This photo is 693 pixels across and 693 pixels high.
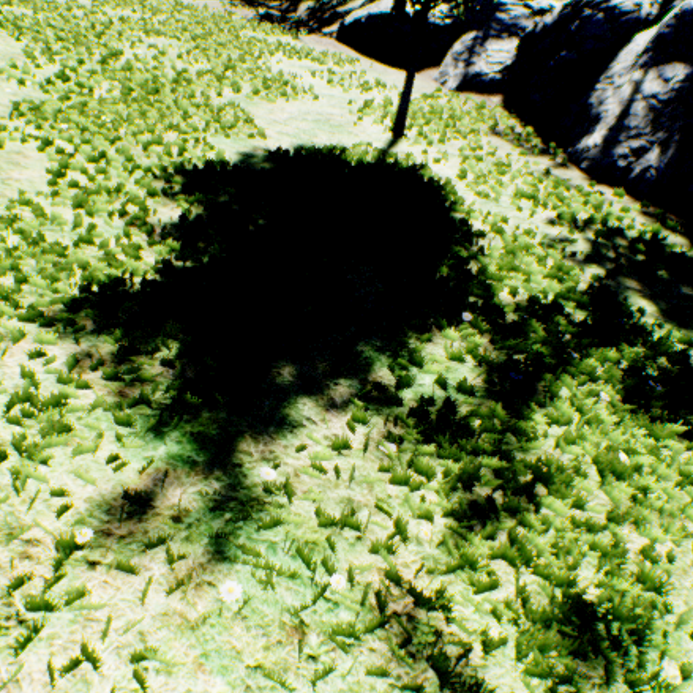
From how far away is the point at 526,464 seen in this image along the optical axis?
2392 mm

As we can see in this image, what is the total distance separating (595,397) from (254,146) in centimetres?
430

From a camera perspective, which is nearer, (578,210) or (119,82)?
(578,210)

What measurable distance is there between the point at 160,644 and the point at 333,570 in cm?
61

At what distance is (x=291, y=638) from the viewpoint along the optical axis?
1538 millimetres

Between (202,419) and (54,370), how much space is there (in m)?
0.72

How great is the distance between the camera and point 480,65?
9.58m

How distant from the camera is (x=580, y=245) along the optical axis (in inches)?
185

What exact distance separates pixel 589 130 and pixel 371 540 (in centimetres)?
705

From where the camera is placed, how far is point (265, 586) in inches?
66.3

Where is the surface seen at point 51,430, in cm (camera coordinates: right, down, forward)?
(-122, 35, 198)

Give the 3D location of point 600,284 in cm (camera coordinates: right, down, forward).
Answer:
(191, -45, 398)

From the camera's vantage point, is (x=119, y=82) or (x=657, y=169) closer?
(x=657, y=169)

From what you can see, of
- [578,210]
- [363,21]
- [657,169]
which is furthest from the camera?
[363,21]

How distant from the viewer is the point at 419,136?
6808 millimetres

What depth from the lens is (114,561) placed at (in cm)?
164

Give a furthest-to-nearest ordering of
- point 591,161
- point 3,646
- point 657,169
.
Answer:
point 591,161 → point 657,169 → point 3,646

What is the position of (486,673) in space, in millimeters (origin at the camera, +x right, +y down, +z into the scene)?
(457, 1077, 1642)

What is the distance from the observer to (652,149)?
6105 mm

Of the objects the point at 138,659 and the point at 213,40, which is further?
the point at 213,40

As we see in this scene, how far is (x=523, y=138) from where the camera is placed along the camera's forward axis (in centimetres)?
734

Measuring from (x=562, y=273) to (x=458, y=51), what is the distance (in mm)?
7714

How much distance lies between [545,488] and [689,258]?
3.66 metres
